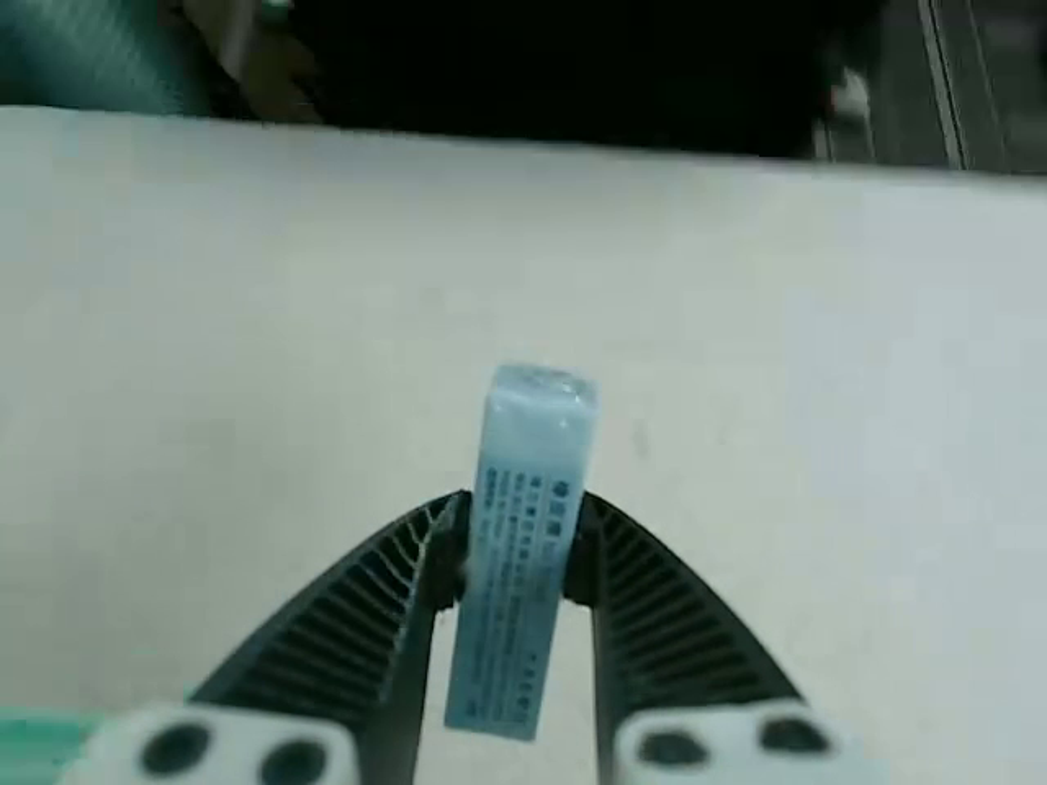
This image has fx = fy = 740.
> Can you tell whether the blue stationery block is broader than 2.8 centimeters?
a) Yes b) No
b
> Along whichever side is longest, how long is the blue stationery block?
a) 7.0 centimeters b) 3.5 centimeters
a
